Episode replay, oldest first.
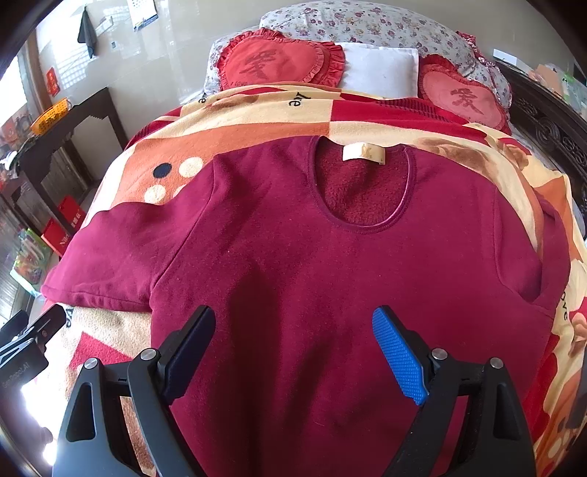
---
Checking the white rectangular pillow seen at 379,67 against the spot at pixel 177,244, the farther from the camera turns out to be the white rectangular pillow seen at 379,67.
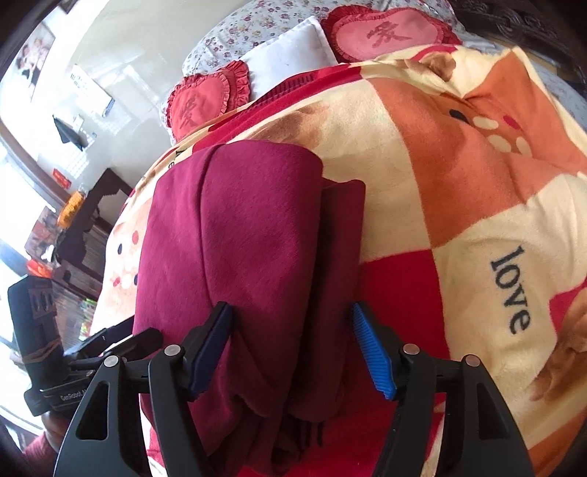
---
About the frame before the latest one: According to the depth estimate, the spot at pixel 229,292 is 0.168 m from the camera.
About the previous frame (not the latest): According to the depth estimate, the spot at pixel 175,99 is 1.032 m from the camera.
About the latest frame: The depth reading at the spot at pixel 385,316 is 0.122 m.
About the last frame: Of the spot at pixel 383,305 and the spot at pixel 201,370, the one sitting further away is the spot at pixel 383,305.
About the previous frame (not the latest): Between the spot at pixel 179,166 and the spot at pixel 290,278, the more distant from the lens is the spot at pixel 179,166.
